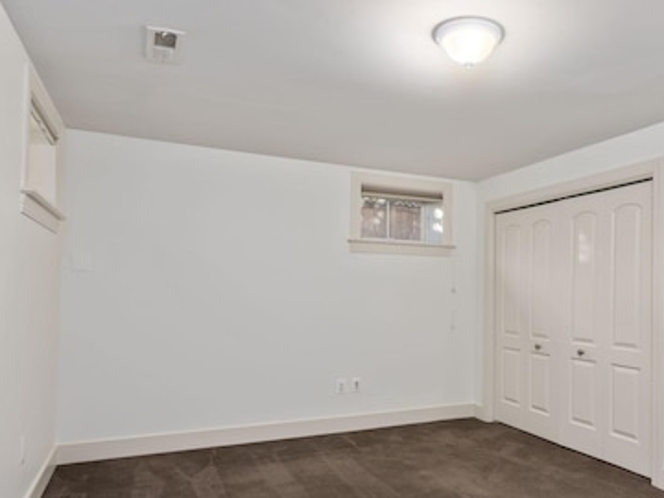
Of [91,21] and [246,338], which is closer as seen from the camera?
[91,21]

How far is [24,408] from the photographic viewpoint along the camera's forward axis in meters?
3.20

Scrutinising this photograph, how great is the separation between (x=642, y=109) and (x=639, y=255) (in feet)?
3.32

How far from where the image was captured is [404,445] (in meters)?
4.37

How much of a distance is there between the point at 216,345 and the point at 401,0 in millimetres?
3229

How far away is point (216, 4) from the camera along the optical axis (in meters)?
2.39

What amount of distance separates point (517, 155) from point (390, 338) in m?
2.02

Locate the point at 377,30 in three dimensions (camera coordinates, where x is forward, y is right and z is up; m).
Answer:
(2.47, 0.21, 0.96)

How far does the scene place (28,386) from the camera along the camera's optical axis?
3.29 m

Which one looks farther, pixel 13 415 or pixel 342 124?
pixel 342 124

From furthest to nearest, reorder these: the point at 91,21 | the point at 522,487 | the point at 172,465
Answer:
the point at 172,465 → the point at 522,487 → the point at 91,21

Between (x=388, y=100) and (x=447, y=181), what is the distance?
2.22m

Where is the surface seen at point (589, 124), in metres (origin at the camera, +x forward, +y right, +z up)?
(3.50, 1.74, 0.84)

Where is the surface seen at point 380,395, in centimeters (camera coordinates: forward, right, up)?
(503, 47, -136)

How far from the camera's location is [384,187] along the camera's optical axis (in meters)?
5.20

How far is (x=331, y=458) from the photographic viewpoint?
13.5ft

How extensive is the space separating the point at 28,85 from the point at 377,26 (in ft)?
5.77

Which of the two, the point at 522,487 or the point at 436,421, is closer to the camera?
the point at 522,487

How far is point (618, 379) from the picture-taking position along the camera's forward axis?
3653 mm

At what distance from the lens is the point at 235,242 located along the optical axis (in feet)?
15.6

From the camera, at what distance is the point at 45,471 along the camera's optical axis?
12.4ft

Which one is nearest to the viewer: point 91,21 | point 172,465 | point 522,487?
point 91,21

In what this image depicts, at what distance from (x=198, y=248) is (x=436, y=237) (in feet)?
7.25
